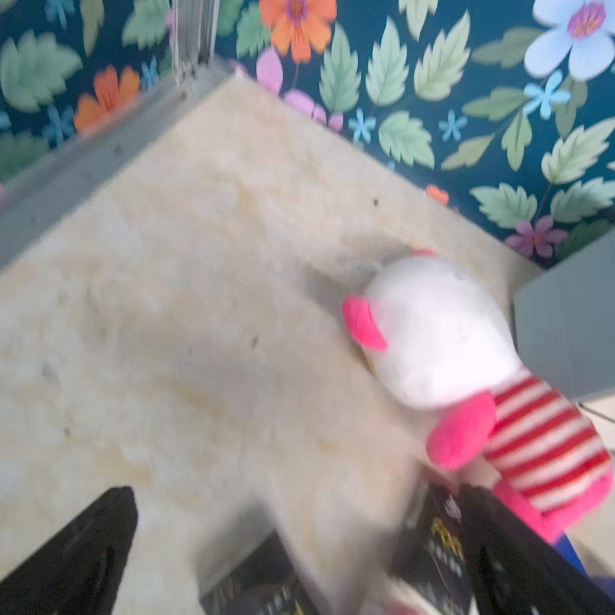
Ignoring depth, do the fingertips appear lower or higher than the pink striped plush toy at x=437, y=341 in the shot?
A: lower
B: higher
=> A
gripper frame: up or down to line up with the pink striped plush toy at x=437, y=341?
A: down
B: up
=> A
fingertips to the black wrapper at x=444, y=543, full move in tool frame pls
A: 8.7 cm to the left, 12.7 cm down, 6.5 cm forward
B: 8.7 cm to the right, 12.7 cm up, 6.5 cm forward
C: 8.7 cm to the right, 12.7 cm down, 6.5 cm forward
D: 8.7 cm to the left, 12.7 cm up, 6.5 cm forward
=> C
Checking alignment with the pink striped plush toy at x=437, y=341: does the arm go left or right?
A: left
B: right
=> B
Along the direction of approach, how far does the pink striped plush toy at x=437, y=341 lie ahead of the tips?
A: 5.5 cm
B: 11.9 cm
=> B
